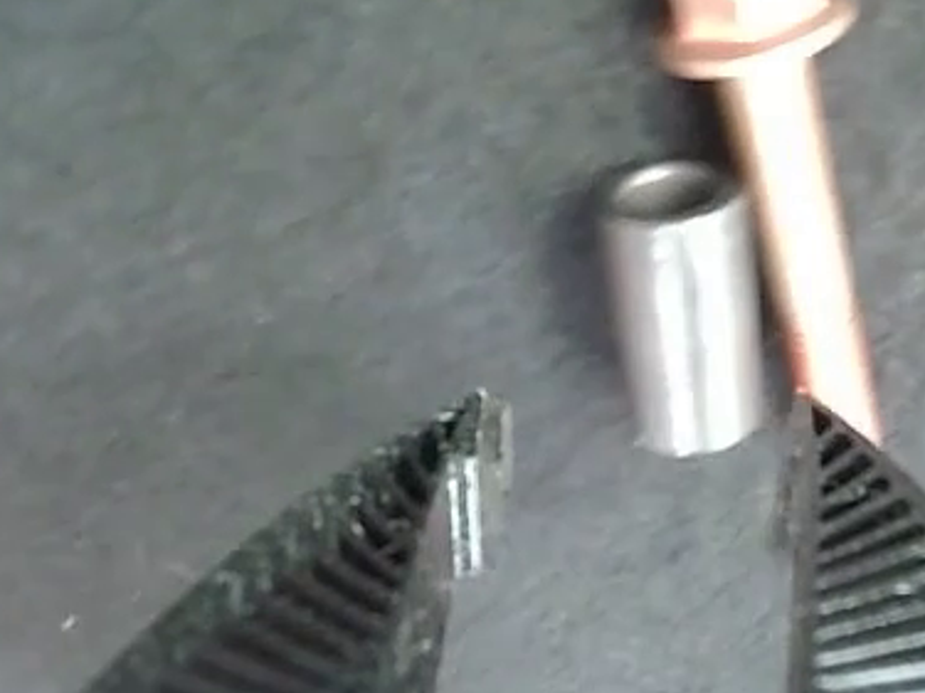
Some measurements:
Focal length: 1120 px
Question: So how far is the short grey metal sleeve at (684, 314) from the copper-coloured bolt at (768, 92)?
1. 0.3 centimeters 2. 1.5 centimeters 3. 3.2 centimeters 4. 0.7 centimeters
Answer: 3

